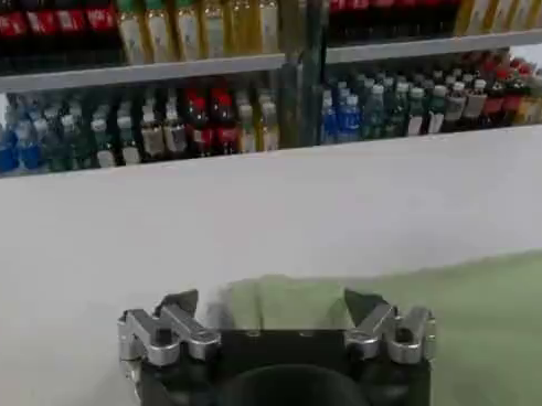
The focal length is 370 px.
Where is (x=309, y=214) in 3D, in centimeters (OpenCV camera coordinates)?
(3.2, 1.0, 31.0)

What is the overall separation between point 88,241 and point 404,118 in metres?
1.155

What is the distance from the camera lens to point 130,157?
1091mm

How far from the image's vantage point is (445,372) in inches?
7.68

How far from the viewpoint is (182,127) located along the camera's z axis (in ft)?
3.545

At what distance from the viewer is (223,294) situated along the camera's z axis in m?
0.239

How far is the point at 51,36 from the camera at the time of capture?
2.943 feet

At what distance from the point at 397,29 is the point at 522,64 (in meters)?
0.522

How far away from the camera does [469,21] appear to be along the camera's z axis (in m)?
1.111

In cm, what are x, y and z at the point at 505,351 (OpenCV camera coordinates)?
(12.8, 8.2, 20.5)

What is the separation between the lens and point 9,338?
0.689ft

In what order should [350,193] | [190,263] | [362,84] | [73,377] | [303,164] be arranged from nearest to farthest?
[73,377], [190,263], [350,193], [303,164], [362,84]

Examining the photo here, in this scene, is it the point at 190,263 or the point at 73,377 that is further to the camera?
the point at 190,263

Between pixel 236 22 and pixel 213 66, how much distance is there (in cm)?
13.3

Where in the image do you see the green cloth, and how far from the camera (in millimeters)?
(471, 319), 223 millimeters

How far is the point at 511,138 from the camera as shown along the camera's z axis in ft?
1.394

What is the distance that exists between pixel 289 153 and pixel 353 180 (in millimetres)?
81

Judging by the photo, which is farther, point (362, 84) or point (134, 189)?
point (362, 84)
